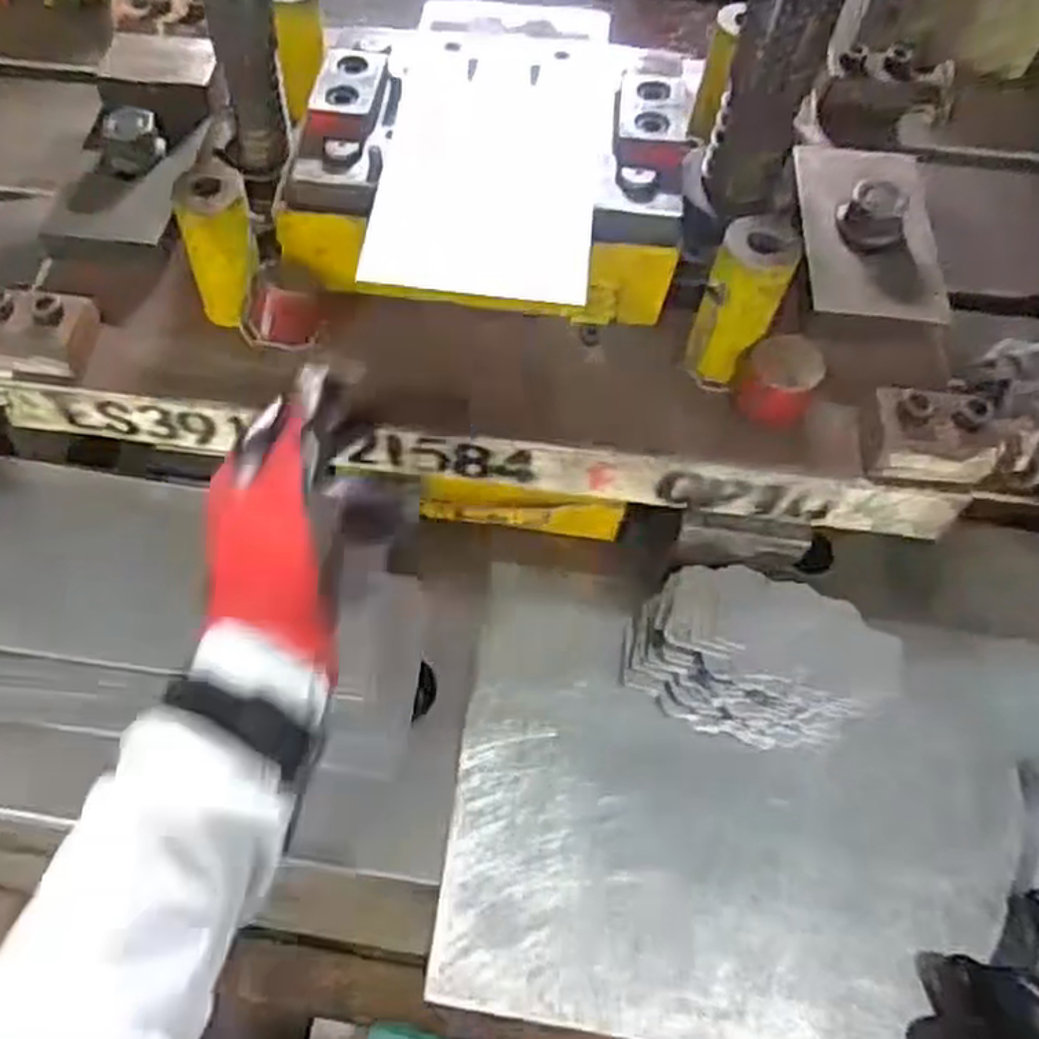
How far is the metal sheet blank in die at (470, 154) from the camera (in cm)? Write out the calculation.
Endpoints: (485, 1), (485, 298)
Physical size ≈ 17.6 cm
Size in the image = 298 - 1 = 297 px
Focal length ≈ 950 px
Distance from the camera = focal length · physical size / size in the image = 950 · 17.6 / 297 = 56.3 cm
